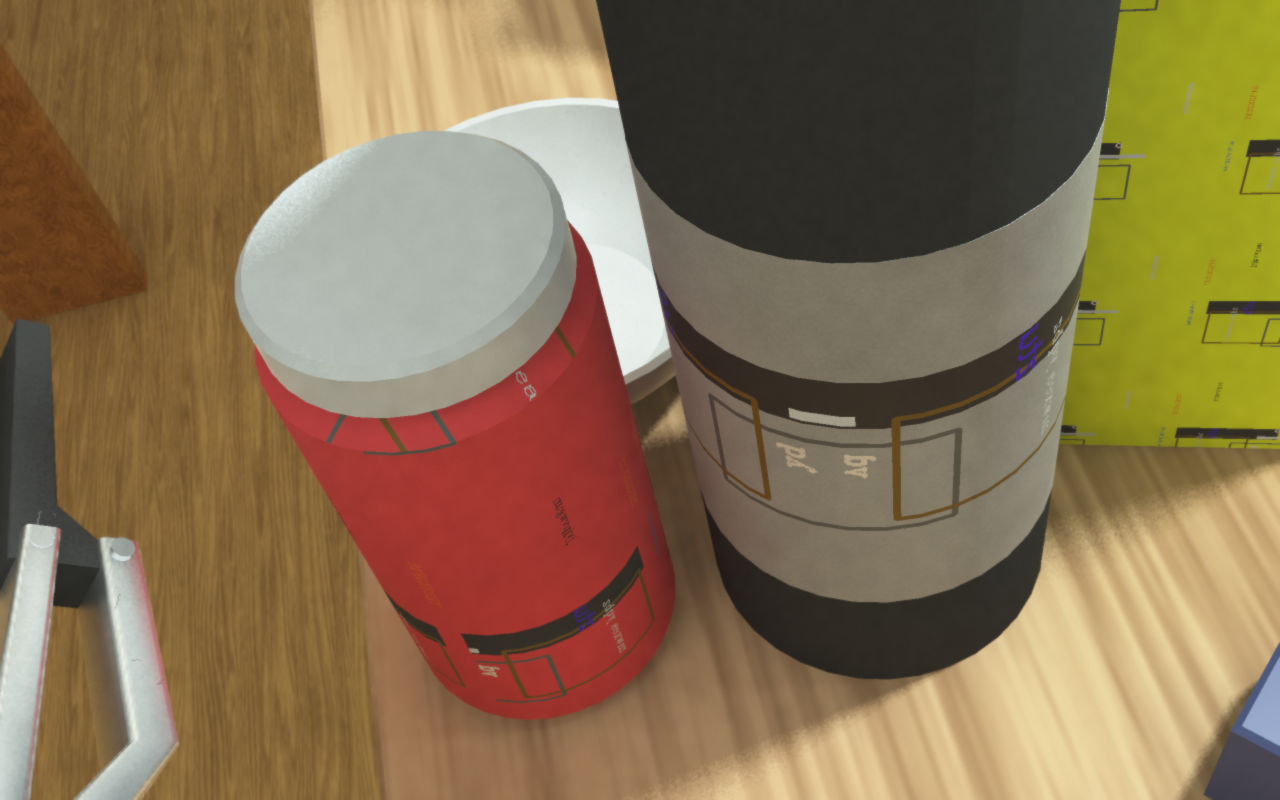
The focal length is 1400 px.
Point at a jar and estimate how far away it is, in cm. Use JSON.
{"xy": [465, 413], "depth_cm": 26.1}
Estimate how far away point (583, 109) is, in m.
0.444
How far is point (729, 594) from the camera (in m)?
0.372
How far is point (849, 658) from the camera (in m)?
0.347
